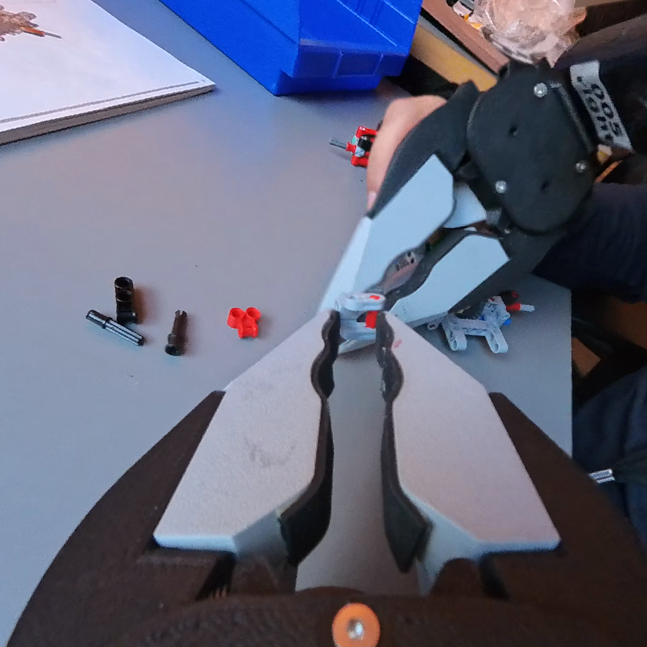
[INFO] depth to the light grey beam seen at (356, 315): 14.7 cm
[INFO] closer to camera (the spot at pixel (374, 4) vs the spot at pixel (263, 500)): The spot at pixel (263, 500)
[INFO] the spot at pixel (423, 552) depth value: 6.7 cm
